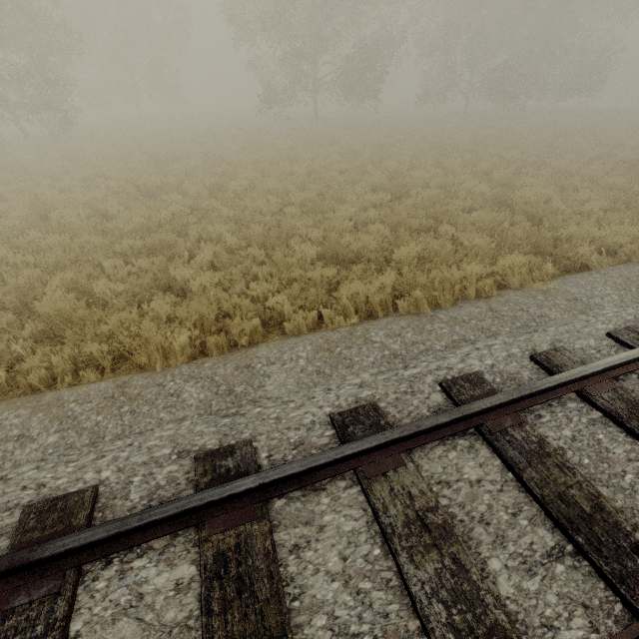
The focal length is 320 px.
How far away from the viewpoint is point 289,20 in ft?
69.7

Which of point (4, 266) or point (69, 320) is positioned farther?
point (4, 266)

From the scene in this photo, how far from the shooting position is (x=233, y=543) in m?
2.17

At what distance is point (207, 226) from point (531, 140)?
21180 millimetres

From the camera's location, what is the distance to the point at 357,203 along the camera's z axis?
962 centimetres

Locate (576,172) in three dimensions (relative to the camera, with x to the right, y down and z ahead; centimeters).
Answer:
(968, -555, 1203)

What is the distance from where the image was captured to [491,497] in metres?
2.45

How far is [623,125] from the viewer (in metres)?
22.9

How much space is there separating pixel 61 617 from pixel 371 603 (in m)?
1.84

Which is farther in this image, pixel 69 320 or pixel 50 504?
pixel 69 320

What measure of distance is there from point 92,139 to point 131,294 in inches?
946

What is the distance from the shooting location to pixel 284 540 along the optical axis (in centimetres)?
223

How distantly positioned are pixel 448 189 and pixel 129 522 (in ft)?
37.8

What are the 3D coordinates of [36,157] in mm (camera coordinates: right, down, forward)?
(-14410, -8260, 16266)

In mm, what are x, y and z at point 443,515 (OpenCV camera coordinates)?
(894, 1412, 2299)

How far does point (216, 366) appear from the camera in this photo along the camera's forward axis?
3.86m

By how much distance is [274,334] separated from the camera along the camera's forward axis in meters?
5.04

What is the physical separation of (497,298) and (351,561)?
439 cm

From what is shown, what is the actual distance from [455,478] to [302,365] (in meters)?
1.96

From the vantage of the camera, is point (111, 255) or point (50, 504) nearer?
point (50, 504)

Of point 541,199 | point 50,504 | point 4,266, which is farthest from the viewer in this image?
point 541,199

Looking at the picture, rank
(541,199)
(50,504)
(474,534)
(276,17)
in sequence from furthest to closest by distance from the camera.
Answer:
1. (276,17)
2. (541,199)
3. (50,504)
4. (474,534)

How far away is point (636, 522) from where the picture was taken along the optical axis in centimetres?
230
